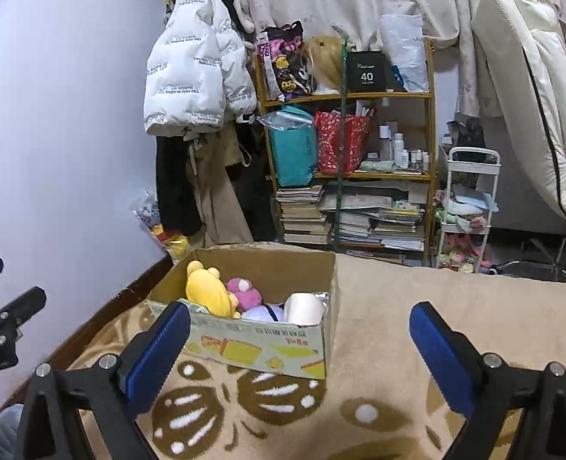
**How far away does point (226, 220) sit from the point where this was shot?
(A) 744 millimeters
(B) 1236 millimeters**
B

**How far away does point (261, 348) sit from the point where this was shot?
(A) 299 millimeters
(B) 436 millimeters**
A

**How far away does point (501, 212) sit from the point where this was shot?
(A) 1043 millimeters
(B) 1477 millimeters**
A

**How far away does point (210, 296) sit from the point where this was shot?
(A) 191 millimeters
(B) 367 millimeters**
B

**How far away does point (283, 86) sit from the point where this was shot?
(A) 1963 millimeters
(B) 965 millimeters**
B

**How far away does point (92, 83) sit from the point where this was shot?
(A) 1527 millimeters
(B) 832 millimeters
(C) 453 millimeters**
B

